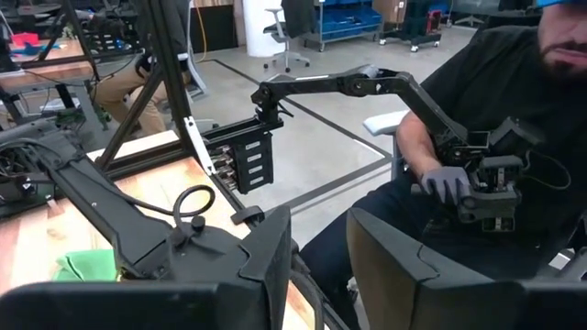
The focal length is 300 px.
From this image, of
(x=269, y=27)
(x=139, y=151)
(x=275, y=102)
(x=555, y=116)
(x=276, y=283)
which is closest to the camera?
(x=276, y=283)

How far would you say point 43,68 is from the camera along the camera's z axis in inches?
63.57

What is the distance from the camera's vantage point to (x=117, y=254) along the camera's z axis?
0.32 m

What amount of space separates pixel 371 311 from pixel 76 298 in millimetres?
71

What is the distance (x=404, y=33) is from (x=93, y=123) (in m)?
4.98

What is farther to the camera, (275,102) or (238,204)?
(275,102)

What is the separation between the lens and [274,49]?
506.3 cm

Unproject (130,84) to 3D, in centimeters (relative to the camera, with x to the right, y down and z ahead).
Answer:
(-108.2, -55.2, 194.4)

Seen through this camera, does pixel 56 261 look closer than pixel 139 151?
Yes

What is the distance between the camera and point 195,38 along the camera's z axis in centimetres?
517.8

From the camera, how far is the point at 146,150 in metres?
0.81

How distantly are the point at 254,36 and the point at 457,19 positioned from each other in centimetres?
377.6

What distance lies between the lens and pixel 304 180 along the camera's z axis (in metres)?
2.31

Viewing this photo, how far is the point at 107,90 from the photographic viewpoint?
1.93 meters

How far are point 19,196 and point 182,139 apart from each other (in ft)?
1.18

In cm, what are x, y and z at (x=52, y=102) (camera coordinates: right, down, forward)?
(-213.2, -58.5, 258.9)

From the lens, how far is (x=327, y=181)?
2272 millimetres
